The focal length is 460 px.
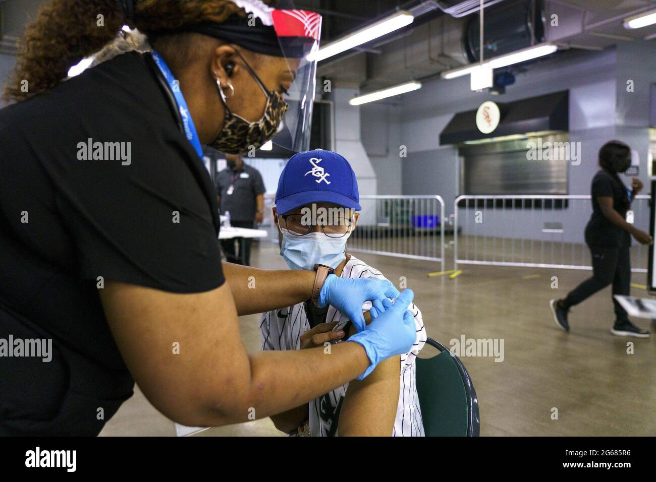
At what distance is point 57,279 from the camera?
2.25 feet

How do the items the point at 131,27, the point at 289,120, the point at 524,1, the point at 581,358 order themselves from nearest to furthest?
the point at 131,27 → the point at 289,120 → the point at 581,358 → the point at 524,1

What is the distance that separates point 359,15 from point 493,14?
2.48 metres

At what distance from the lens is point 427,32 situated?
10.4 m

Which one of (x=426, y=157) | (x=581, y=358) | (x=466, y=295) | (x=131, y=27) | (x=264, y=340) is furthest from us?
(x=426, y=157)

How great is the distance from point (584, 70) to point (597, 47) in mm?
819

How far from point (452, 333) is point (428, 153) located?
460 inches

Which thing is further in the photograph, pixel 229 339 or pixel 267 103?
pixel 267 103

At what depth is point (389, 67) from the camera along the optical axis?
1188 cm

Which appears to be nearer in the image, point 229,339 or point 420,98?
point 229,339

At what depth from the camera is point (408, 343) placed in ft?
3.11

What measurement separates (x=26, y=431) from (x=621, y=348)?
4316 millimetres

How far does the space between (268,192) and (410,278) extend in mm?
7564

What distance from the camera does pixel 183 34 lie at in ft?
2.52

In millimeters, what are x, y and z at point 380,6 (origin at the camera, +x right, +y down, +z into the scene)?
(964, -4335, 8531)

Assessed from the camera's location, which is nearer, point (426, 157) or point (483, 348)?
point (483, 348)

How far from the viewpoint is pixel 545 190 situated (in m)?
11.8

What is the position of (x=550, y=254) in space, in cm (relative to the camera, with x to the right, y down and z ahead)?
(454, 27, 945)

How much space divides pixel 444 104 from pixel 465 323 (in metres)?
11.1

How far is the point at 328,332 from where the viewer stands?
1093 mm

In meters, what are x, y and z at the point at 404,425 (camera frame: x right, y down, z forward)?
(0.20, 0.47, 1.18)

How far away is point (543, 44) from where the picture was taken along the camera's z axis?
768cm

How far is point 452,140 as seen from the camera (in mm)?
13281
